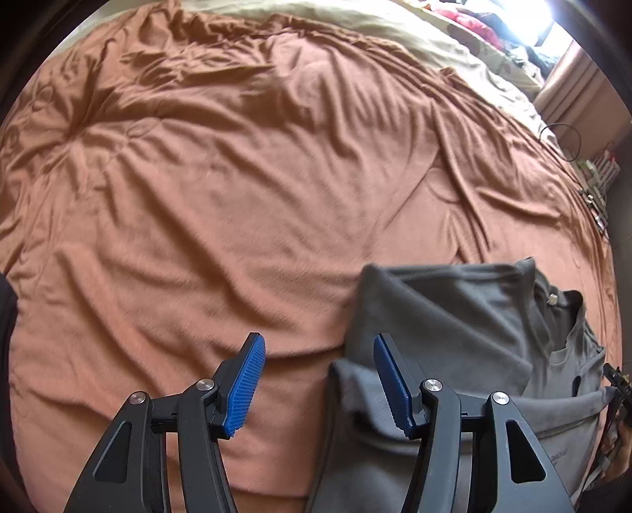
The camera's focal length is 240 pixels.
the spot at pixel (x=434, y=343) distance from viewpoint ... 0.16 metres
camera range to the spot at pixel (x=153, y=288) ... 0.15 metres
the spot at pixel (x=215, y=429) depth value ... 0.06 metres
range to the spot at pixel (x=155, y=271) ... 0.15 metres
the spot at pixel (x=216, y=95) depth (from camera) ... 0.23 metres
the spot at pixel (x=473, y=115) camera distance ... 0.28 metres
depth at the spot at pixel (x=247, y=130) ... 0.23 metres
